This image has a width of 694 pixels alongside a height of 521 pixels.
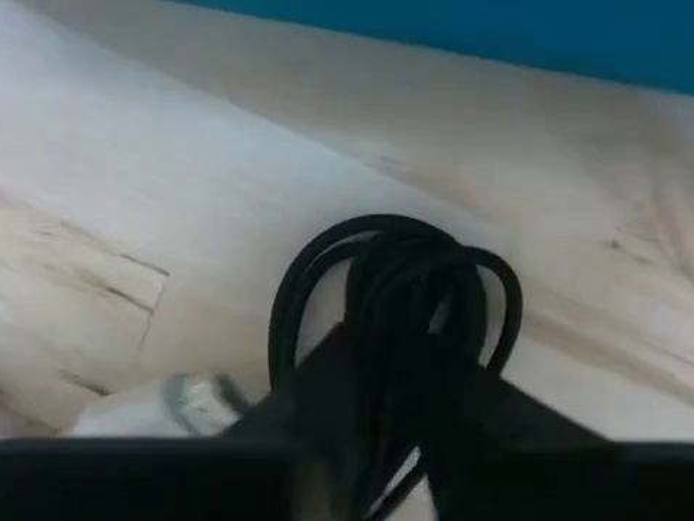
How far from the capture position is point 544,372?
103 millimetres

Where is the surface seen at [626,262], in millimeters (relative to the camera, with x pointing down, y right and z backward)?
(0, 59, -99)

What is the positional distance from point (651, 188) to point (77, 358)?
13.1 cm

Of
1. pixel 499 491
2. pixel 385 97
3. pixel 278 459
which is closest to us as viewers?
pixel 278 459

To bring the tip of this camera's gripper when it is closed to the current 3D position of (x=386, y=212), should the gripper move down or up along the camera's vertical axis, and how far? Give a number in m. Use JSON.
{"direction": "up", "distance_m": 0.029}

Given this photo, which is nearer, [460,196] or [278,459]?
[278,459]

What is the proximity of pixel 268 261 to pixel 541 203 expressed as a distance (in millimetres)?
59

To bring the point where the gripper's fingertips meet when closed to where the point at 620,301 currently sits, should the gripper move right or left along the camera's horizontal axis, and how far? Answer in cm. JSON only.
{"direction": "right", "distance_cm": 4.9}

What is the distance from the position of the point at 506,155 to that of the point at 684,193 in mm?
37

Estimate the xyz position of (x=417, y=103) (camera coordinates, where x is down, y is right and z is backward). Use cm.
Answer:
(-3.2, 1.4, -9.6)

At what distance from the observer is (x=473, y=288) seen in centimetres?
9.6

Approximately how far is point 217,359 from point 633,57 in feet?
0.348

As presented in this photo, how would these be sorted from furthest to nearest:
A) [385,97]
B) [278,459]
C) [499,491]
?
[385,97] → [499,491] → [278,459]

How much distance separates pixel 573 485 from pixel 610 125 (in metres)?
0.078

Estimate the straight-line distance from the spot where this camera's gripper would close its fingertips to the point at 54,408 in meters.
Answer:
0.081

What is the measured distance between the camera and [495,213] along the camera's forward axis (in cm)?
9.8

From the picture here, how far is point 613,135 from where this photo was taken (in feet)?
0.312

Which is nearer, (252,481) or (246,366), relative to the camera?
(252,481)

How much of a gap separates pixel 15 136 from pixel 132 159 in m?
0.027

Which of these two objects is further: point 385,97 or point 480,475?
point 385,97

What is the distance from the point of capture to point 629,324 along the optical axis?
10.0 centimetres

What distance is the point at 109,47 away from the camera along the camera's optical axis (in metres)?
0.097

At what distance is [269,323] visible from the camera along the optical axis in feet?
0.339

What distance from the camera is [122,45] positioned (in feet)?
0.318

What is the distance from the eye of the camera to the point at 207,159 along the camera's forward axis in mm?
100

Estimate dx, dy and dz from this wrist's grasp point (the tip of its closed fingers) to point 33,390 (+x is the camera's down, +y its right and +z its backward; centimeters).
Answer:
(1.2, -8.4, -0.1)

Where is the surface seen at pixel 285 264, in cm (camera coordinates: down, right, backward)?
(0.1, -1.3, -10.2)
